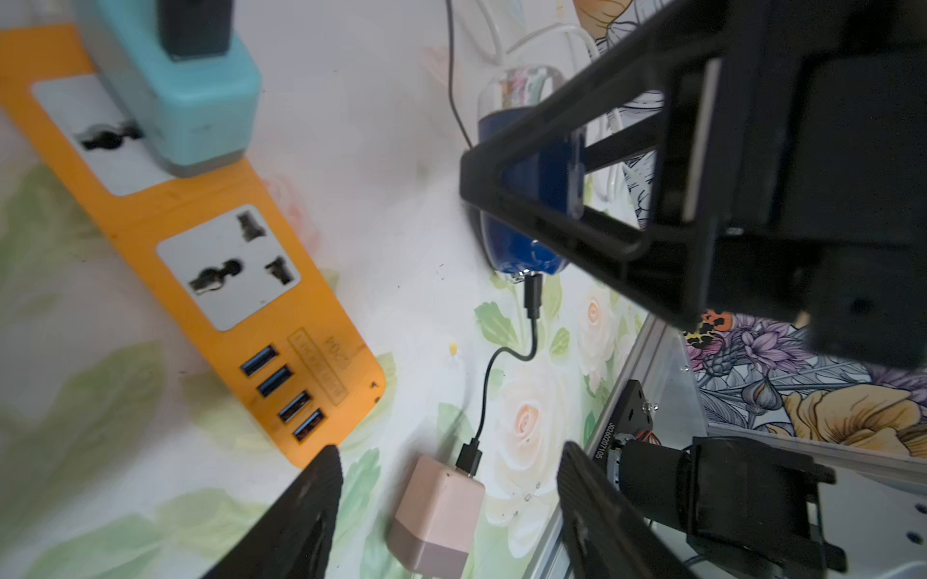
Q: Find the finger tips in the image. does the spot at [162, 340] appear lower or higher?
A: The spot at [162, 340] is higher in the image.
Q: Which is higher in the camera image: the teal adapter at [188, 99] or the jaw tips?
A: The teal adapter at [188, 99] is higher in the camera image.
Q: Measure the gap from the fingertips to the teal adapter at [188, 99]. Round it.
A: 11 cm in a straight line.
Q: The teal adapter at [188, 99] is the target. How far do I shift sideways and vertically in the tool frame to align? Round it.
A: Go 6 cm to the left and 9 cm up.
